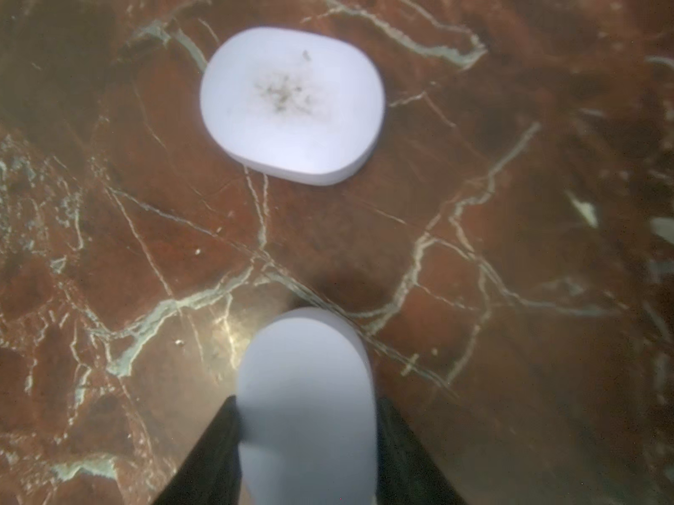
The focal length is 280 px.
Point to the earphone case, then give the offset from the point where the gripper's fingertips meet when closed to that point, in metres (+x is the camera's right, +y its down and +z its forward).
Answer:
(305, 376), offset (0.001, -0.017, -0.016)

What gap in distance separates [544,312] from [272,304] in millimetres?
99

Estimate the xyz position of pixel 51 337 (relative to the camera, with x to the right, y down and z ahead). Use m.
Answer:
(-0.128, 0.035, 0.113)

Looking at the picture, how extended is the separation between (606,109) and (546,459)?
4.58 inches

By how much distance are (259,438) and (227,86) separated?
0.328 ft

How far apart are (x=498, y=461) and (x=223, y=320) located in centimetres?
11.3

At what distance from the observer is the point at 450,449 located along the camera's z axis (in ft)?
0.36

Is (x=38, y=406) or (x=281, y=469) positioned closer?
(x=281, y=469)

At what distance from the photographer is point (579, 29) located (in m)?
0.11

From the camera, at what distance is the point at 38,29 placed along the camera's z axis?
0.11 metres

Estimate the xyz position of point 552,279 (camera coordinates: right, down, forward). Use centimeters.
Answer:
(7.5, 0.9, 11.0)

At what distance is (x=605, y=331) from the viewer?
0.11 metres

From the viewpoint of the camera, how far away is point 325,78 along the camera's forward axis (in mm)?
85

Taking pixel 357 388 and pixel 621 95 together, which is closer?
pixel 357 388

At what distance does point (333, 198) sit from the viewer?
0.11 metres

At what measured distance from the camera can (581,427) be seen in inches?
4.32

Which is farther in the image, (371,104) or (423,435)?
(423,435)

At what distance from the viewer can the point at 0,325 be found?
11.4 cm
